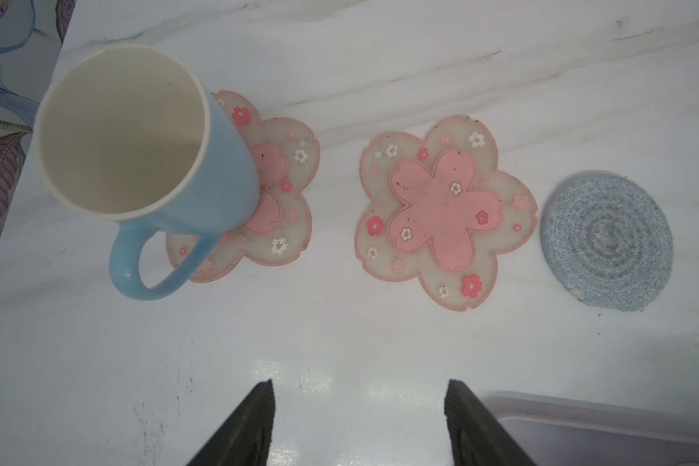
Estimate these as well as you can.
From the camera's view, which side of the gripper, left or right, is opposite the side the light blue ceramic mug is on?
right
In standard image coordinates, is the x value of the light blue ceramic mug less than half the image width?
yes
